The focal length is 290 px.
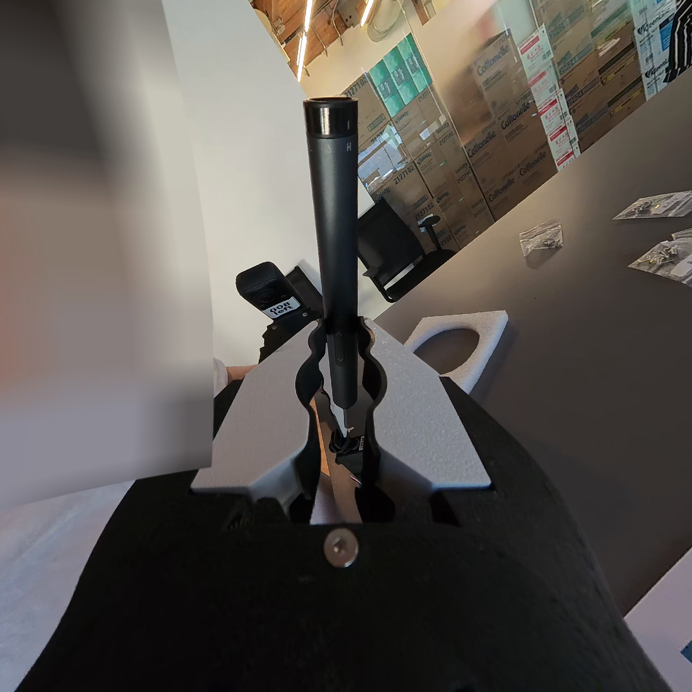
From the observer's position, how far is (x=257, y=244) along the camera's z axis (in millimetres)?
2247

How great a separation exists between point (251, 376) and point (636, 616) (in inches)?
8.08

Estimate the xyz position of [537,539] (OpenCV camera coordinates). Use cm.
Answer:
(3.6, 3.6, 5.5)

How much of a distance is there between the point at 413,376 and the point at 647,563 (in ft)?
0.546

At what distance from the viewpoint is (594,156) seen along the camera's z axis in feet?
1.541

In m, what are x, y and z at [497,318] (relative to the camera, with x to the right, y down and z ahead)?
(0.166, -0.030, 0.317)

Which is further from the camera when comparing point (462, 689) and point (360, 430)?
point (360, 430)

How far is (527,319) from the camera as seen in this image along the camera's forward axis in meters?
0.308

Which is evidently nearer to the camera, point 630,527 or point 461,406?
point 461,406

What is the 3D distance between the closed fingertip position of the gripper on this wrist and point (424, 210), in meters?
2.758

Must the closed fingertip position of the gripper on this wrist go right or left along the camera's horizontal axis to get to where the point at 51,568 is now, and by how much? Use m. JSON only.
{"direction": "left", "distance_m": 0.181}

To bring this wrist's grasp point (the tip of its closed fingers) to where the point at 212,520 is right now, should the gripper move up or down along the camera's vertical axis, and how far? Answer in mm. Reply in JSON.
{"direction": "down", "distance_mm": 48}

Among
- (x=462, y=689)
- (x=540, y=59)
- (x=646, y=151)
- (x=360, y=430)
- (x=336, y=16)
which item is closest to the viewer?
(x=462, y=689)

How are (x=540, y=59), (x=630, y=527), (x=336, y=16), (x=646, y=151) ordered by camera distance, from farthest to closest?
(x=336, y=16) > (x=540, y=59) > (x=646, y=151) > (x=630, y=527)

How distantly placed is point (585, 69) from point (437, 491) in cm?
383.9

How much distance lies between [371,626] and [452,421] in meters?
0.049

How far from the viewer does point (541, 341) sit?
0.277 m

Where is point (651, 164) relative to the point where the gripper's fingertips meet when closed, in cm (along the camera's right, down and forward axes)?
(38.5, -21.5, 21.1)

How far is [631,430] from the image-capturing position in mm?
185

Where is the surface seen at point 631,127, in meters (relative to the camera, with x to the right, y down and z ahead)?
(0.453, -0.347, 0.460)

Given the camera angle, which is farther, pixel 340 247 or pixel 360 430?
pixel 360 430

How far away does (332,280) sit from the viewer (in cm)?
11.7

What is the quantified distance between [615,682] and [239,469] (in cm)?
6.8

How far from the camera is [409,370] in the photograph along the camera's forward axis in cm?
9.8

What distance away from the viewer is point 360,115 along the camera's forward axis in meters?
2.190

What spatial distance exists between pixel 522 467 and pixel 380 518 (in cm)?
21.7

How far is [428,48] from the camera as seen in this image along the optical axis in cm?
212.6
